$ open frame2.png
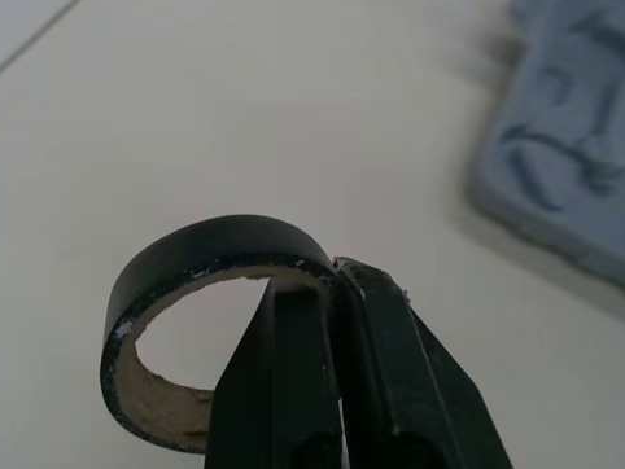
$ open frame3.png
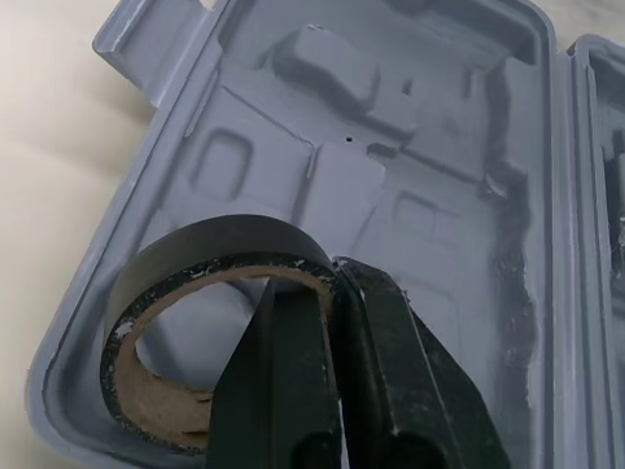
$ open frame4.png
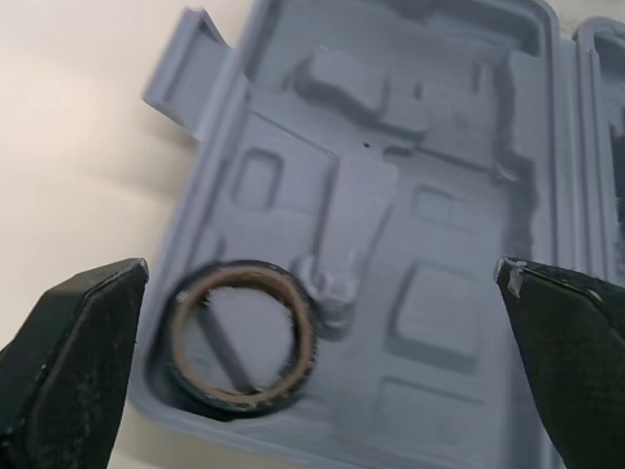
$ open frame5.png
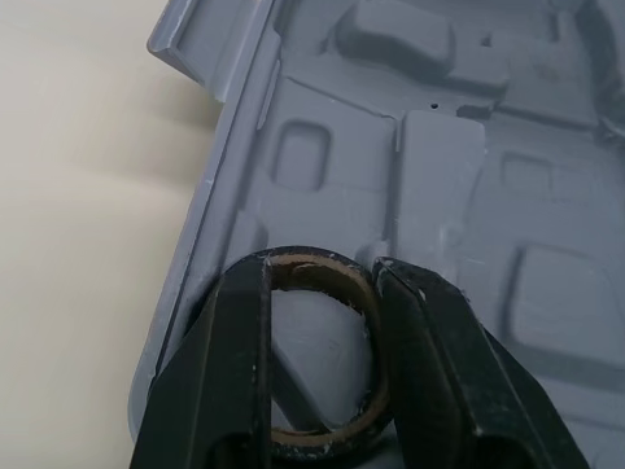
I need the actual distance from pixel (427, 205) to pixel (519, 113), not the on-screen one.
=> 56 mm
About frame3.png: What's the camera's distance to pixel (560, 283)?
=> 146 mm
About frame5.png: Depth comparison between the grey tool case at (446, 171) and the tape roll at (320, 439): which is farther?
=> the grey tool case
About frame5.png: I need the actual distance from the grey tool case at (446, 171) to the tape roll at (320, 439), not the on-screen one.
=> 66 mm
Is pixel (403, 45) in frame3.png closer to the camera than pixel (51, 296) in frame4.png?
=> no
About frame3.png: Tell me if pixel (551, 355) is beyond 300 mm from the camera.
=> no
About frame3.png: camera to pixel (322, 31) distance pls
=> 157 mm
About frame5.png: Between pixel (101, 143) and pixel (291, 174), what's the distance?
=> 52 mm
